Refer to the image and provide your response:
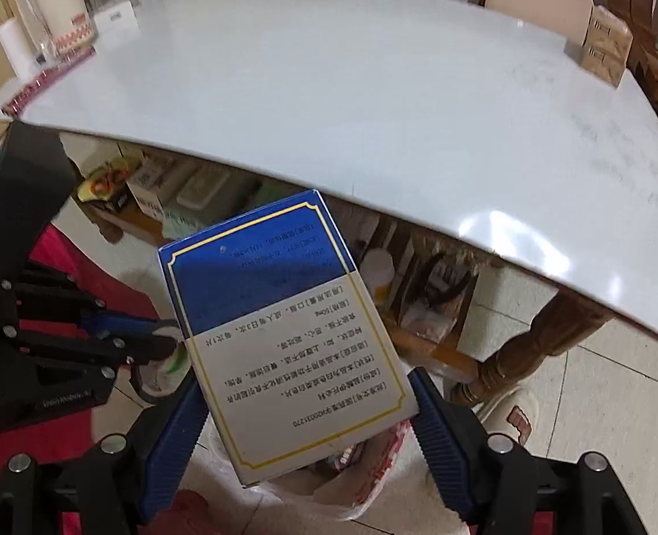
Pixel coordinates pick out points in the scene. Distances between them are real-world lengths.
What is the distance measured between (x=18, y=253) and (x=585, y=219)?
10.89 inches

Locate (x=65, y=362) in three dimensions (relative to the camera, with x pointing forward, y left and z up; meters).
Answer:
(0.119, 0.114, -0.040)

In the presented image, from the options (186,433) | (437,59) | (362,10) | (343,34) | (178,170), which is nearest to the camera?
(186,433)

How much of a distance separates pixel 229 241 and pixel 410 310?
0.389 metres

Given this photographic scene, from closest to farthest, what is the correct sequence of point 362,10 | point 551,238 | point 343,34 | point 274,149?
point 551,238
point 274,149
point 343,34
point 362,10

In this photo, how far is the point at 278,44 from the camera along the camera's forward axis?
30.1cm

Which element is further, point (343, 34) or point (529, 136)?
point (343, 34)

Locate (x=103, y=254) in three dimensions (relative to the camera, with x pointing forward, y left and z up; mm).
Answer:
(816, 605, 42)

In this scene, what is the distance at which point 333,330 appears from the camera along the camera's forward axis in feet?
0.345

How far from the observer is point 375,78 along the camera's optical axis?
0.829 ft

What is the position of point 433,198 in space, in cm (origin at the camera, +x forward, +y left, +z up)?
(18.6, -5.7, 3.8)

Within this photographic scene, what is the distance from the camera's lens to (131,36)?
39.3 centimetres

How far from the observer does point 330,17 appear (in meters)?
0.344

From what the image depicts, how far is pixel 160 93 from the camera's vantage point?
0.268 m

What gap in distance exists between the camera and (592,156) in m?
0.206

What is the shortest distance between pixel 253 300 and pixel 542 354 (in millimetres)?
352

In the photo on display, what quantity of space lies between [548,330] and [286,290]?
0.309 metres

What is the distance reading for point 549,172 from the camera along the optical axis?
195mm

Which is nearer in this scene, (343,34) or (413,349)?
(343,34)

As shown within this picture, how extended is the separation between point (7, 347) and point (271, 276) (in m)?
0.115

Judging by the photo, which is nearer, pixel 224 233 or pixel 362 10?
pixel 224 233

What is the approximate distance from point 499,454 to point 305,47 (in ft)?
1.131

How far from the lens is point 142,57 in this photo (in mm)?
328
